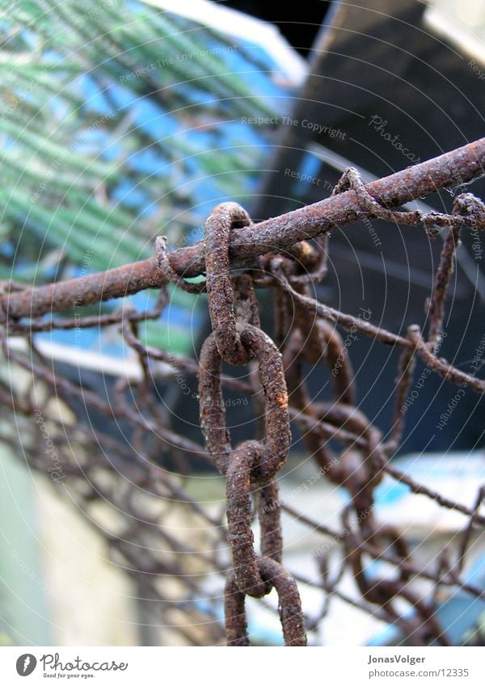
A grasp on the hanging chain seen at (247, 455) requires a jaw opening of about two centimetres.
